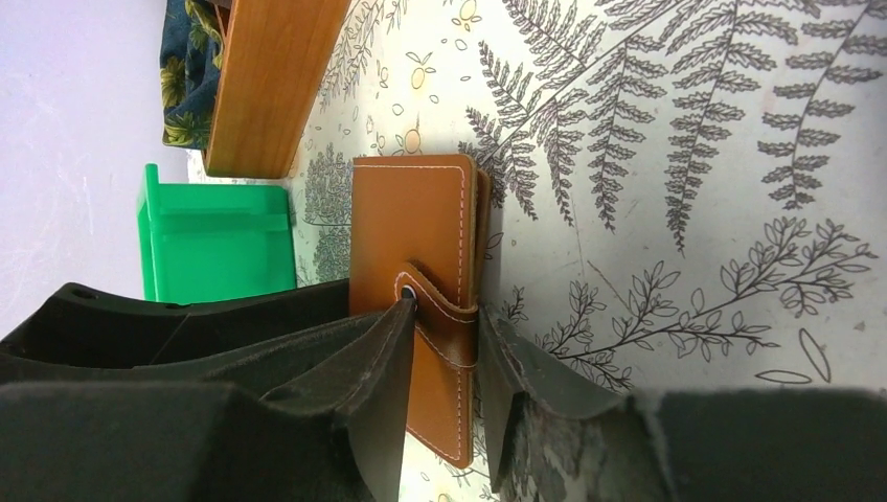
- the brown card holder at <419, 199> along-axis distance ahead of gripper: 3.1 cm
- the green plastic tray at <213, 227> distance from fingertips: 18.2 cm
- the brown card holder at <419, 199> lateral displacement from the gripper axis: left 0.9 cm
